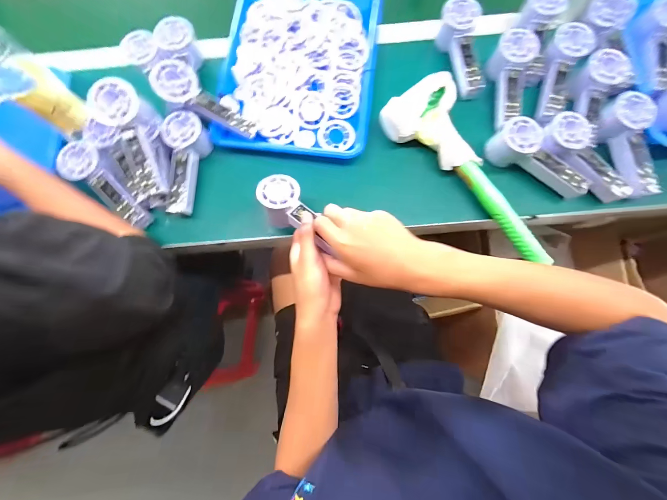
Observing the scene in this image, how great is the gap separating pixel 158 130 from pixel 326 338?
0.40 metres

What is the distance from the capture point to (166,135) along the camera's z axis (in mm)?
431

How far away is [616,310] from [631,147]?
0.32m

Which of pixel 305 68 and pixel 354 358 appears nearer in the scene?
pixel 305 68

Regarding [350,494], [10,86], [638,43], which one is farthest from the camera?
[638,43]

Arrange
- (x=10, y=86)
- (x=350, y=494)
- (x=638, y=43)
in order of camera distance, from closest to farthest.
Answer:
(x=350, y=494) → (x=10, y=86) → (x=638, y=43)

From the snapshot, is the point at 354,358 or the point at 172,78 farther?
the point at 354,358

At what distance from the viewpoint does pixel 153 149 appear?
427 millimetres

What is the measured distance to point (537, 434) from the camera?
0.23 metres

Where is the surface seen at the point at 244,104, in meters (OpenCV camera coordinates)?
(-0.155, -0.253, 0.488)

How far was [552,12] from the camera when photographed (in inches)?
17.99

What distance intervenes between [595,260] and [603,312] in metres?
0.75

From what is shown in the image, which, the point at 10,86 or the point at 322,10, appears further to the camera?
the point at 322,10

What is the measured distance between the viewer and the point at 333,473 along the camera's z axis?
11.70 inches

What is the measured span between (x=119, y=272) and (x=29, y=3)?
1169 millimetres

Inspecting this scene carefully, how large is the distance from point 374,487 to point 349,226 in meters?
0.26

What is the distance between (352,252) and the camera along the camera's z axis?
304 millimetres

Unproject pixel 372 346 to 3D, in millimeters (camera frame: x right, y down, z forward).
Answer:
(75, 186, 543)

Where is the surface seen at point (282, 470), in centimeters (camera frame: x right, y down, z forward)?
(-6.3, 27.4, 34.7)

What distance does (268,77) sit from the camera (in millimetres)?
467

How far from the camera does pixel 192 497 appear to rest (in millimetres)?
1325

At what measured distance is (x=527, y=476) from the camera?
204mm

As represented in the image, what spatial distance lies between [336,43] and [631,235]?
2.979 feet
